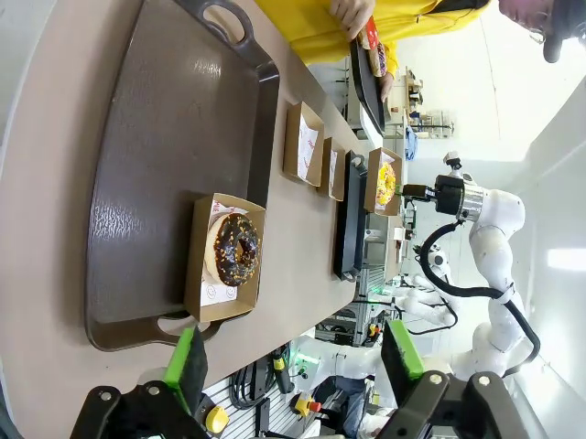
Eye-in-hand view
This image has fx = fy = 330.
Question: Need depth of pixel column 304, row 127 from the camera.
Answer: Approx. 667 mm.

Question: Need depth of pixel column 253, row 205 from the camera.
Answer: Approx. 436 mm.

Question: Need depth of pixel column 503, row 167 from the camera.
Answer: Approx. 3885 mm.

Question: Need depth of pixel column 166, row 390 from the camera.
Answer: Approx. 89 mm.

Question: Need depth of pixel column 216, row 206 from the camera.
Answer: Approx. 382 mm.

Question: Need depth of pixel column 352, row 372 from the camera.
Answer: Approx. 1026 mm.

